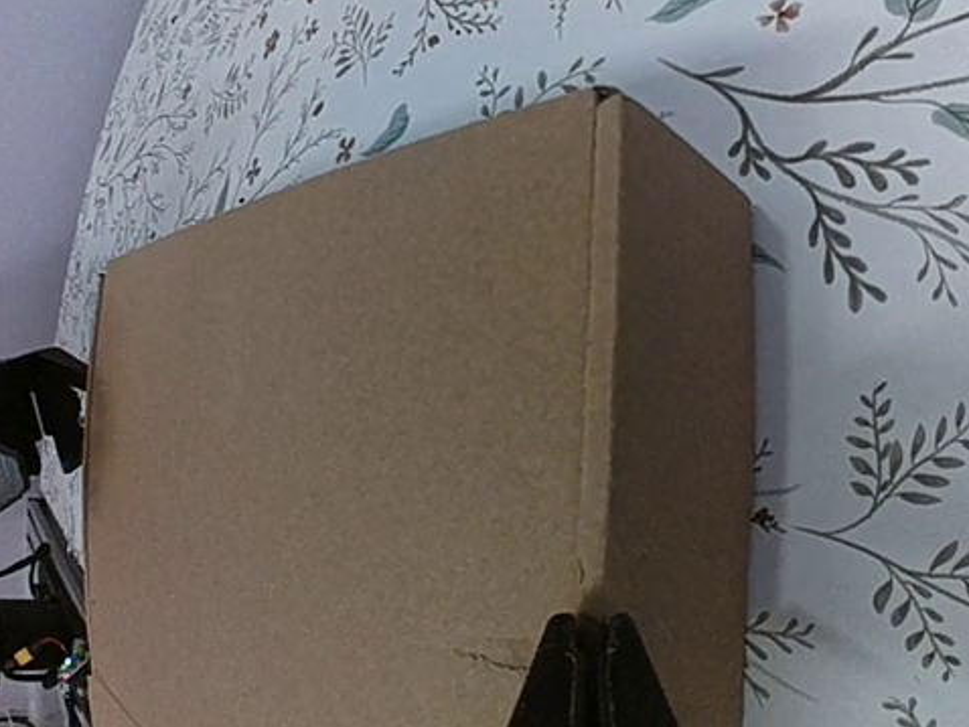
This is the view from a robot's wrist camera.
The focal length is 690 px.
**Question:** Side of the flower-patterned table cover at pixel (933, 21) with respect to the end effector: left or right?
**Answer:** right

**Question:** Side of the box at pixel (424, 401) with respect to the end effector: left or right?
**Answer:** left

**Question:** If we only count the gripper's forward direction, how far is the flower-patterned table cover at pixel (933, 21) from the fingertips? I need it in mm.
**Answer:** Close to 87mm.

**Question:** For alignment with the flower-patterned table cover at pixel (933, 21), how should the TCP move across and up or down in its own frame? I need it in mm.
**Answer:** The gripper should go 80mm to the right and 85mm up.

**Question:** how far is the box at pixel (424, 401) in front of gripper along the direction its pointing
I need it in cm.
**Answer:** Still 4.1cm.

